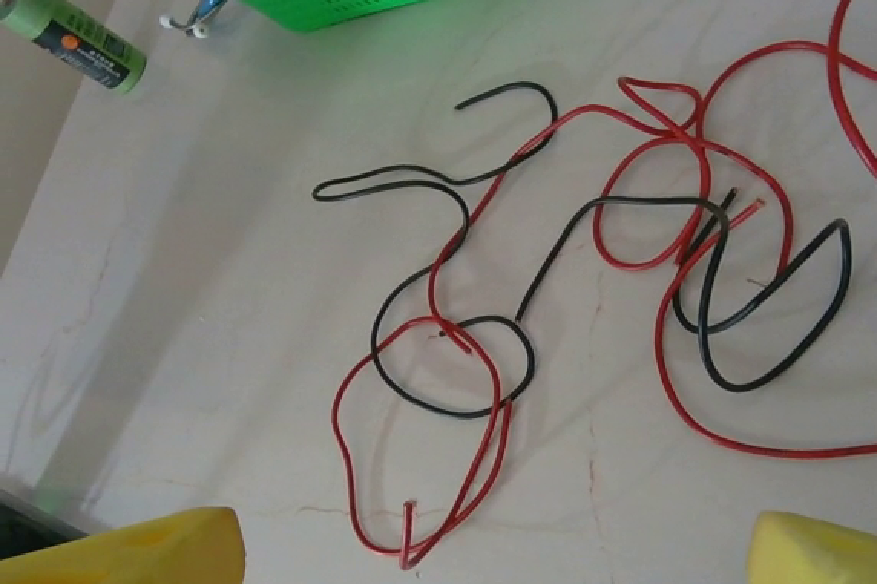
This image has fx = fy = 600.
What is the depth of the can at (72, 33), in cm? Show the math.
True size ≈ 4.7 cm
Edges: (59, 57), (85, 13)
Apparent size = √((85 - 59)² + (57 - 13)²) = 51 px
Distance from the camera = focal length × true size / apparent size = 600 × 4.7 / 51 = 55.3 cm
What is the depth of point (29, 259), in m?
0.61
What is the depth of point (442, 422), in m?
0.31
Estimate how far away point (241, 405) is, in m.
0.39
